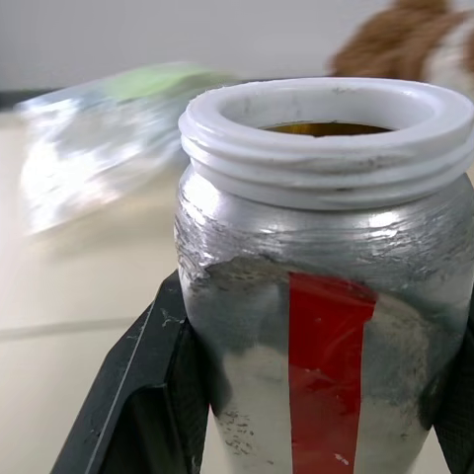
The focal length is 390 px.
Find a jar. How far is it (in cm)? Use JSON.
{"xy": [324, 285], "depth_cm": 5.4}
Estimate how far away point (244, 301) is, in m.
0.057
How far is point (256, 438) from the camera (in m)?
0.070
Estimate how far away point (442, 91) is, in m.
0.064
